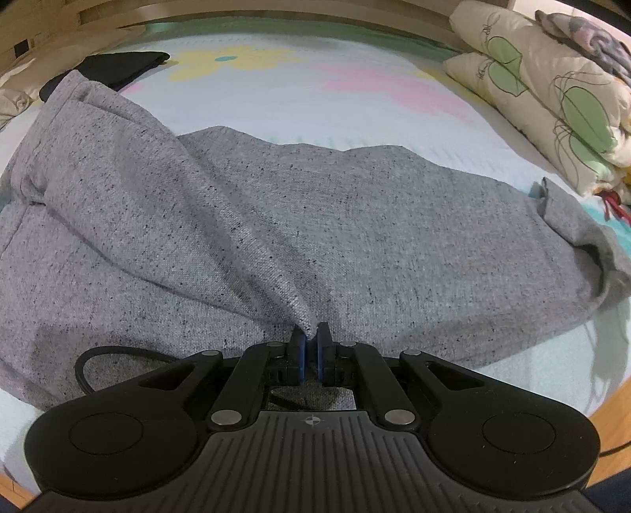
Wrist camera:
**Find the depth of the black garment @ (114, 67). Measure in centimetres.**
~38.9 centimetres

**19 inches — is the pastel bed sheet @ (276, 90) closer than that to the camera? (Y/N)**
Y

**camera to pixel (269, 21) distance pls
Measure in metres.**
~0.790 metres

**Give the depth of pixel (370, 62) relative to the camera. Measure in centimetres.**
~56.5 centimetres

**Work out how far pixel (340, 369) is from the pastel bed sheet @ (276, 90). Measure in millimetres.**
~419 millimetres

